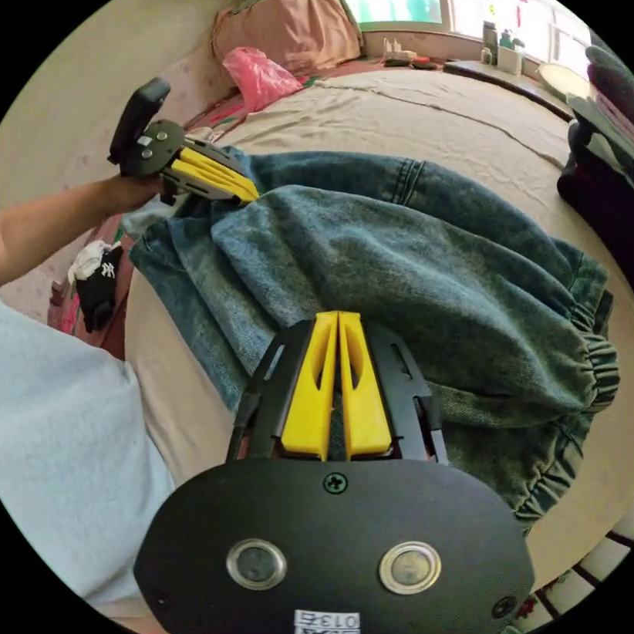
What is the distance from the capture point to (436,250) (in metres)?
0.156

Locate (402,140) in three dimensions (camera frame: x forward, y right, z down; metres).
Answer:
(0.257, 0.131, -0.279)

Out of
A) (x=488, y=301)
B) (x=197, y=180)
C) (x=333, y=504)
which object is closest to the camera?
(x=333, y=504)

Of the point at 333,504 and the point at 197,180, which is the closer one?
the point at 333,504

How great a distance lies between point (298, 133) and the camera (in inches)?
13.29

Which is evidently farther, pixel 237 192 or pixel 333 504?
pixel 237 192

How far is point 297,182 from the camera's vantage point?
23.7cm

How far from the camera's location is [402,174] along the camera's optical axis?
0.174 meters

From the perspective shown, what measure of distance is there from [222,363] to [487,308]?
0.709 feet

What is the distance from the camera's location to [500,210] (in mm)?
140

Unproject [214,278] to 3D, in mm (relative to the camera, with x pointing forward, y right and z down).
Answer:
(208, -106, -39)

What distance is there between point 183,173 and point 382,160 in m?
0.212

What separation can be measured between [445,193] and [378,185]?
2.62 inches

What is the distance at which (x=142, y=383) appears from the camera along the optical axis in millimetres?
261

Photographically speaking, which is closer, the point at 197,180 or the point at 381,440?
the point at 381,440

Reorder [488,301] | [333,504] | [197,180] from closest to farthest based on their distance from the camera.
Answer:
[333,504]
[488,301]
[197,180]

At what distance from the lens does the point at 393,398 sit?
0.229ft

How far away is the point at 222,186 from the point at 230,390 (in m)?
0.209

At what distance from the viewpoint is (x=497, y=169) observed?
0.197 metres

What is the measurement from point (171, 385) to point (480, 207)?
398mm

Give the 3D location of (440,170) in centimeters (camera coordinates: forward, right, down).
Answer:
(15.9, 11.7, -14.3)

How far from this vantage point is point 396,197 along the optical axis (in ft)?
0.592

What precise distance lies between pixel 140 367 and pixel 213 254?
223 mm
